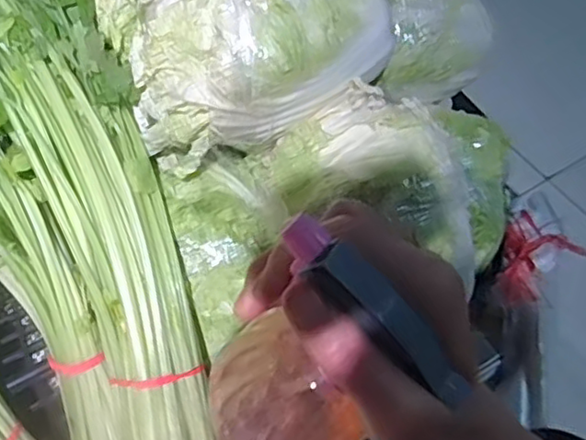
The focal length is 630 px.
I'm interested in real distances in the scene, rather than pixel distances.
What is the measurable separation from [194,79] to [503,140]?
32.7 cm

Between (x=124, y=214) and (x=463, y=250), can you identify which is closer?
(x=124, y=214)

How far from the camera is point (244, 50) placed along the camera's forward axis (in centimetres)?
39.7

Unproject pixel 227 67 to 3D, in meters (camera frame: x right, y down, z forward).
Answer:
(-0.042, -0.098, 0.397)

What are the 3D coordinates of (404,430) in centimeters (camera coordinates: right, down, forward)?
(3.9, 7.6, 24.7)

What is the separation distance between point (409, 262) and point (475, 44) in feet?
1.367

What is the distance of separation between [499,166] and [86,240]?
37.0 centimetres

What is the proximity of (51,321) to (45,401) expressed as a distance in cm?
8.4

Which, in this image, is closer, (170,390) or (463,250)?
(170,390)

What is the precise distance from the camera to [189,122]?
43.2 cm

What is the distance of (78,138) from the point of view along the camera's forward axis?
44.3 centimetres

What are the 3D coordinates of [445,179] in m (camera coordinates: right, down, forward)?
(0.104, -0.029, 0.450)

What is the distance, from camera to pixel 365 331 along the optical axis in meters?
0.246

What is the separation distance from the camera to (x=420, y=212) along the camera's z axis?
43.0cm

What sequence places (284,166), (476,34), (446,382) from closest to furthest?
(446,382)
(284,166)
(476,34)

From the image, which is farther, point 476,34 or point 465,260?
point 476,34

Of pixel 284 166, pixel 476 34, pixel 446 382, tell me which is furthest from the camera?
pixel 476 34

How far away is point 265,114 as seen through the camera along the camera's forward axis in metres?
0.427

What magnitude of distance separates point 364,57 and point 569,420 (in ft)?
5.013

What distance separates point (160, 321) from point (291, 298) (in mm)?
226

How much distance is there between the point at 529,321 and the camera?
66.2 cm

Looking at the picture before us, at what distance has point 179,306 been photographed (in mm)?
456

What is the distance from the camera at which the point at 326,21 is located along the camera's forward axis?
0.432 meters
